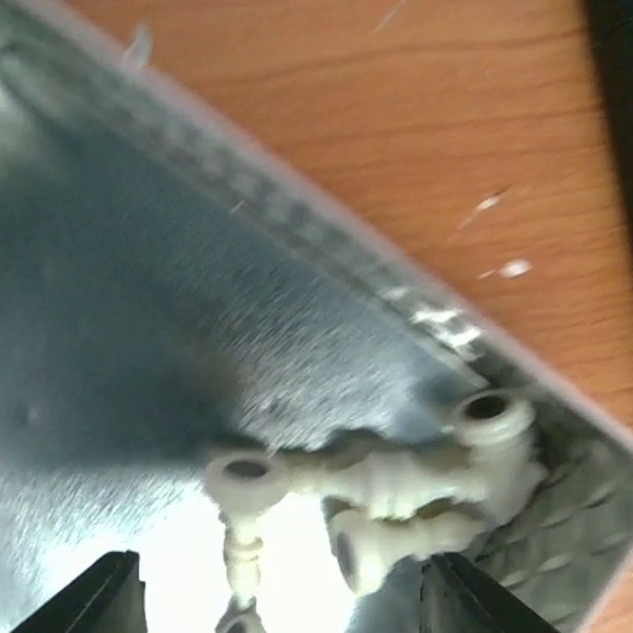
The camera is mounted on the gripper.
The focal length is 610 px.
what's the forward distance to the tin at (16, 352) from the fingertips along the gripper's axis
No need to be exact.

~6 cm

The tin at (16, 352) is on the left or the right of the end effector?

left

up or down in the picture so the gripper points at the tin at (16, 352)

up

